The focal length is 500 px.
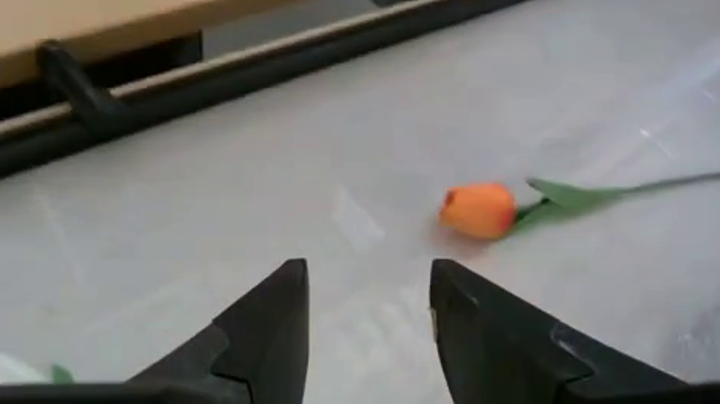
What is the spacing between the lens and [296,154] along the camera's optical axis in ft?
1.195

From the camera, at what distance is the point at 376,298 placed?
310mm

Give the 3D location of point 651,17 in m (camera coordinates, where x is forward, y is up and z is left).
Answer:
(0.580, 0.208, -0.326)

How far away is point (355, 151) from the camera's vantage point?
1.237ft

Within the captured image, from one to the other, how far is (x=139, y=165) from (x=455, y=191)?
21.2cm

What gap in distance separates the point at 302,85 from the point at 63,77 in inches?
6.98

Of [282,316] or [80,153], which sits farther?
[80,153]

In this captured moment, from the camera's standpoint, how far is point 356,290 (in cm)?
31.0

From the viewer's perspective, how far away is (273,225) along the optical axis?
32.4 centimetres

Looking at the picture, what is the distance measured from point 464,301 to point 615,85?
48.3 cm

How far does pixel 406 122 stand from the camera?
0.408 m

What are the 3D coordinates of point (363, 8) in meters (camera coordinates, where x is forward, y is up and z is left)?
(0.468, 0.182, -0.002)

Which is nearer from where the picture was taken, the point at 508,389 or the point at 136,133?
the point at 508,389

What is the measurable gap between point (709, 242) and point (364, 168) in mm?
267

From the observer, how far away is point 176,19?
0.365 meters

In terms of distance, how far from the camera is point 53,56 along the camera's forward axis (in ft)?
0.996

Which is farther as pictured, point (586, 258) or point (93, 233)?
point (586, 258)

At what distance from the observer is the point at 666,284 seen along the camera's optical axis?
1.191 ft

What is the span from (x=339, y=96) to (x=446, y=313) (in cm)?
33.3

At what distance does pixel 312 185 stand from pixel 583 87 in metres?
0.294

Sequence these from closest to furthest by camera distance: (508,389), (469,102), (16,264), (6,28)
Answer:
(508,389) → (16,264) → (6,28) → (469,102)

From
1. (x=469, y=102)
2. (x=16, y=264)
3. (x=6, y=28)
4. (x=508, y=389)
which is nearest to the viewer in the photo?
(x=508, y=389)

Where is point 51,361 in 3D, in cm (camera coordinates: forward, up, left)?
(24.6, -8.3, 16.0)
